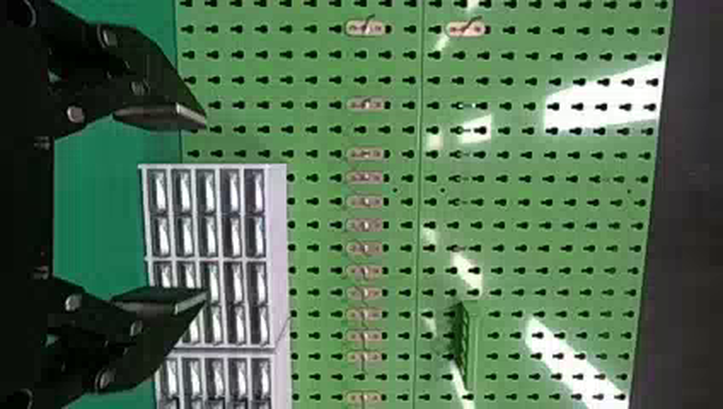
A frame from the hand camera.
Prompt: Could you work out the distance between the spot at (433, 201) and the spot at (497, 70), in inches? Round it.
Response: 12

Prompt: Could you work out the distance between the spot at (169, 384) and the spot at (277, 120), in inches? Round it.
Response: 21

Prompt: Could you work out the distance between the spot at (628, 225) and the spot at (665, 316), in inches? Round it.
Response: 12

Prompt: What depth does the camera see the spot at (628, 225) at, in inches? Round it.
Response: 31

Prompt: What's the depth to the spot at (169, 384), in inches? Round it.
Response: 26

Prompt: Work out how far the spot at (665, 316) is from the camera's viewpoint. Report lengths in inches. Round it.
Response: 35

